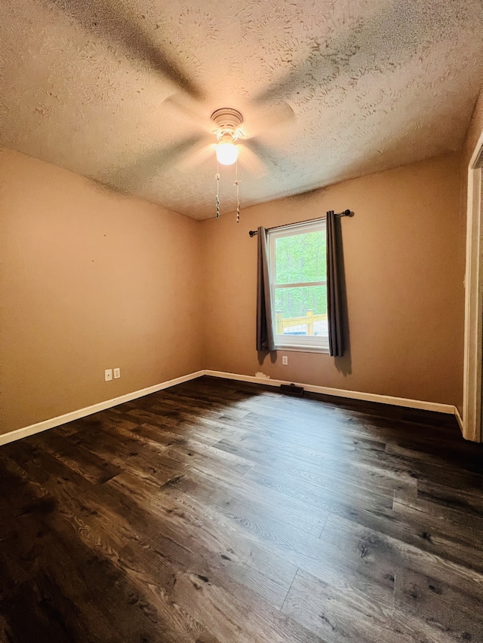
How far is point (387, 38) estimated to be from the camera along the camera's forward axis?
4.29ft

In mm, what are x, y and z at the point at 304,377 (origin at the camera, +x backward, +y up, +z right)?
(-3301, -728, 821)

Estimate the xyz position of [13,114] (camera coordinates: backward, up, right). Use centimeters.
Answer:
(-176, 144, -159)

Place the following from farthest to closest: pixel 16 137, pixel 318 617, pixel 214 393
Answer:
pixel 214 393
pixel 16 137
pixel 318 617

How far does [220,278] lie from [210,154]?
6.15ft

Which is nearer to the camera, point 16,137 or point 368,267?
point 16,137

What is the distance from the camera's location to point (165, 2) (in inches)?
45.2

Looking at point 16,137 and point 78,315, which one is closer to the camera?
point 16,137

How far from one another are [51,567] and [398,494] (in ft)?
5.71

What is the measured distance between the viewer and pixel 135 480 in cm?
162

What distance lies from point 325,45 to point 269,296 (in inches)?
92.7

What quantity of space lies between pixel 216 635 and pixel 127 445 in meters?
1.48

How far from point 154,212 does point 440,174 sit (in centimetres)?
321

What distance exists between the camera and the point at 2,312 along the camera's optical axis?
6.97 feet

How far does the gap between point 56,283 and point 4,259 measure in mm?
399

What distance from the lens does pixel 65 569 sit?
1060mm

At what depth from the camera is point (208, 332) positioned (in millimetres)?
4145

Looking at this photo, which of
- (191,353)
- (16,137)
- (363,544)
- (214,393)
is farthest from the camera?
(191,353)

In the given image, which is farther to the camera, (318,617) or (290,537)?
(290,537)

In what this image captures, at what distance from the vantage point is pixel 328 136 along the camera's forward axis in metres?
2.08

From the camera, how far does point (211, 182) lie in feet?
9.37

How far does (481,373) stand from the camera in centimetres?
192

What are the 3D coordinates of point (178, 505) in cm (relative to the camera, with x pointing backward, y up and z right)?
(-141, -102, -35)
